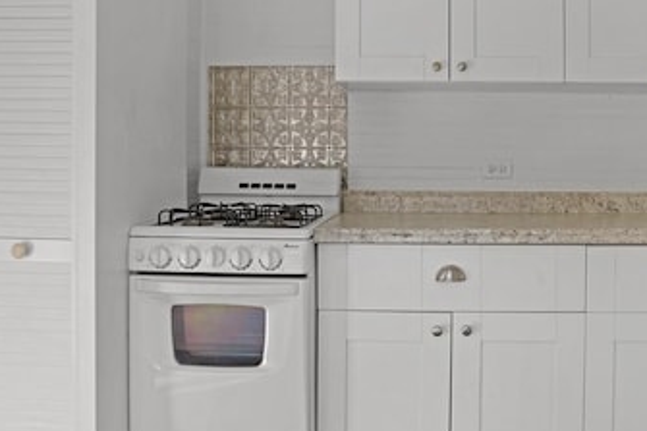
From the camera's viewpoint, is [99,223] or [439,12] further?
[439,12]

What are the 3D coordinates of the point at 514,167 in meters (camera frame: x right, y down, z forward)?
(0.79, -0.20, 3.19)

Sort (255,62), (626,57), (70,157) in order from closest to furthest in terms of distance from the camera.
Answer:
(70,157), (626,57), (255,62)

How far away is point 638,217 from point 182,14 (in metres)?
1.90

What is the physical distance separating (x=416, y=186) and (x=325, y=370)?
100 cm

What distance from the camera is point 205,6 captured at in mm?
3358

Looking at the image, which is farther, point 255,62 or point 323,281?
point 255,62

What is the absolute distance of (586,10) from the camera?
273 cm

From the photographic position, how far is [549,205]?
10.3 ft

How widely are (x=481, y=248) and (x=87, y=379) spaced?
1.19 meters

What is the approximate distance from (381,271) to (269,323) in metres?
0.38

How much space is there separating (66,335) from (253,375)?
54 centimetres

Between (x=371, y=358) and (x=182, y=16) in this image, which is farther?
(x=182, y=16)

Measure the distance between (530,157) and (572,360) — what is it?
3.31ft

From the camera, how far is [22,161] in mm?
2302

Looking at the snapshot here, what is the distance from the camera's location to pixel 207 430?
2.50 metres

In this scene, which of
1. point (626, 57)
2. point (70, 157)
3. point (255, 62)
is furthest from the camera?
point (255, 62)

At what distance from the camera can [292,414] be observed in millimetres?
2454

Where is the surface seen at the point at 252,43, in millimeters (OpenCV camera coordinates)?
(-296, -725, 3362)

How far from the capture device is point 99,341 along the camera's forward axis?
2317 millimetres

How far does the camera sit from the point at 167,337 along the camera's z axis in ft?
8.19

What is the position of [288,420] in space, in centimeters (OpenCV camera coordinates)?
(-10, 61, 246)

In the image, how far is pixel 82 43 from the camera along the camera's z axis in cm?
223
